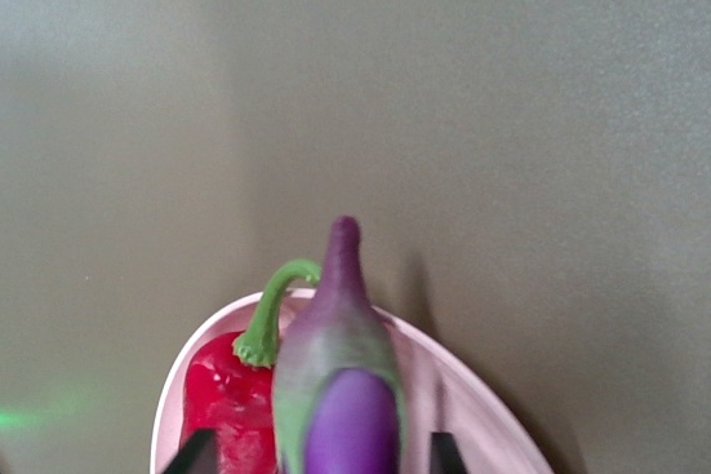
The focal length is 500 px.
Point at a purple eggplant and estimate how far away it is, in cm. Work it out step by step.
Pixel: (340, 419)
Edge pixels: (274, 407), (403, 399)
Span in pixels = √((403 - 274)² + (407 - 399)²) = 129 px
Physical span ≈ 3.4 cm
Depth = focal length · physical span / span in pixels = 500 · 3.4 / 129 = 13.2 cm
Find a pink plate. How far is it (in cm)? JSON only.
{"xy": [448, 399], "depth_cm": 16.1}
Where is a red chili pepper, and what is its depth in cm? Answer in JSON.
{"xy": [227, 385], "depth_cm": 17.8}
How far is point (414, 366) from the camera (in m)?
0.17
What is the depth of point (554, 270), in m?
0.15
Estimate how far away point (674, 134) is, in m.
0.13
